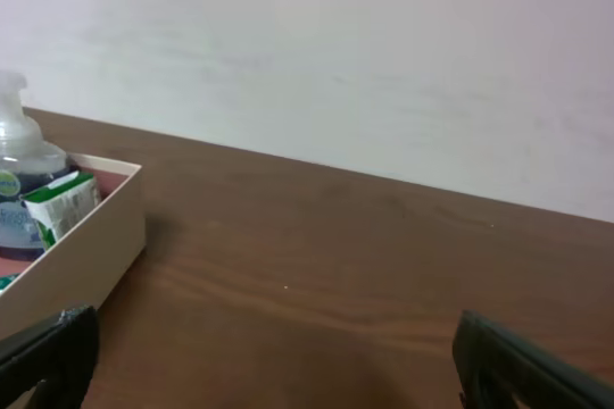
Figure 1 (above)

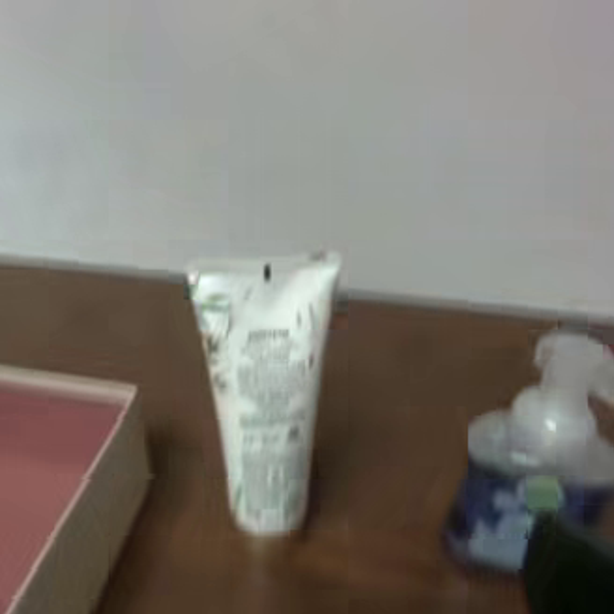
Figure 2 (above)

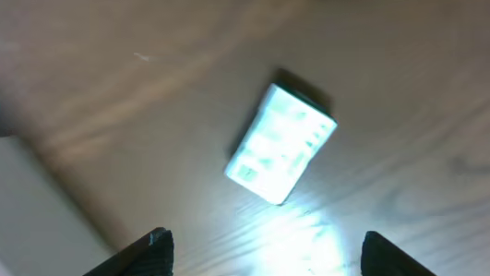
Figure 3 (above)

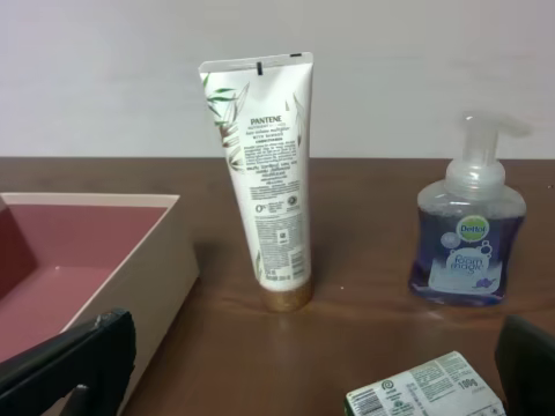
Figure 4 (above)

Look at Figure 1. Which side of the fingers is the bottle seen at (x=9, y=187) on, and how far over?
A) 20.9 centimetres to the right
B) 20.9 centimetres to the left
B
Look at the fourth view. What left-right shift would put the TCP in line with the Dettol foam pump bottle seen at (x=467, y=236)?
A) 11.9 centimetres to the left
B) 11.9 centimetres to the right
B
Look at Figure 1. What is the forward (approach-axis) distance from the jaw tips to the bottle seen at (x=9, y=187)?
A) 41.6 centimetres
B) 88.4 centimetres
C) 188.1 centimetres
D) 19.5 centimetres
D
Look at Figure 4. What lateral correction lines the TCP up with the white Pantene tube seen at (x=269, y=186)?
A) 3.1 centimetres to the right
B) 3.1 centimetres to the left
B
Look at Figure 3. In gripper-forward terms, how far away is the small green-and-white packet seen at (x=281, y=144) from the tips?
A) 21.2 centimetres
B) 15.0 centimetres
B
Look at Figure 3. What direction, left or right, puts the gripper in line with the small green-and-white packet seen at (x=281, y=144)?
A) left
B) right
B
